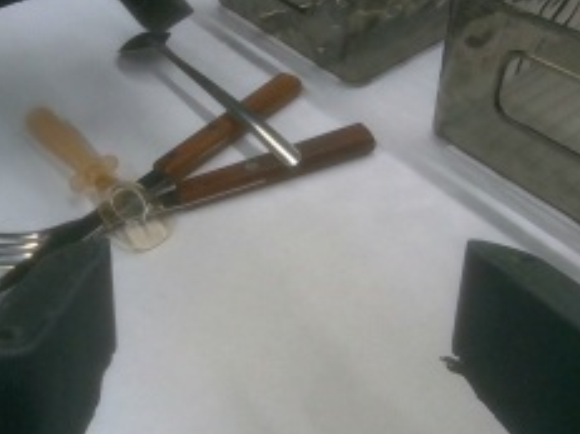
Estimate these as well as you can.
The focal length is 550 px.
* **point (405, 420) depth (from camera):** 19cm.
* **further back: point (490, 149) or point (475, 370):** Point (490, 149).
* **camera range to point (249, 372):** 20cm.
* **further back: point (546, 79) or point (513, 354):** Point (546, 79).
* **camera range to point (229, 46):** 36cm.
